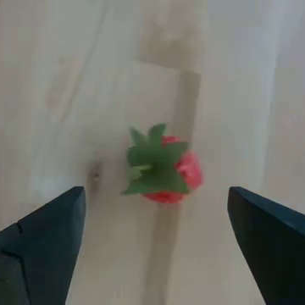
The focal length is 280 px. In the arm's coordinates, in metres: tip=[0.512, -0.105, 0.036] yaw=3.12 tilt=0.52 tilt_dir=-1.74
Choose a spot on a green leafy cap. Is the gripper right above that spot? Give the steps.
Green leafy cap: at (162, 165)
Going straight down, the gripper lands at: (158, 197)
Gap right in the picture: about 0.002 m
Gap up in the picture: about 0.015 m
Picture right, in the arm's axes = (cos(yaw), sin(yaw)) = (cos(3.12), sin(3.12)) = (-1.000, 0.022)
Picture up, in the arm's axes = (-sin(yaw), cos(yaw)) = (-0.022, -1.000)
Move = gap right * picture right + gap up * picture up = 0.002 * (-1.000, 0.022) + 0.015 * (-0.022, -1.000) = (-0.002, -0.015) m
Target = tip + move = (0.512, -0.105) + (-0.002, -0.015) = (0.510, -0.120) m
Length of the move = sqrt((-0.002)^2 + (-0.015)^2) = 0.015 m
Lined up (within 0.02 m)? 0.015 < 0.02, so yes
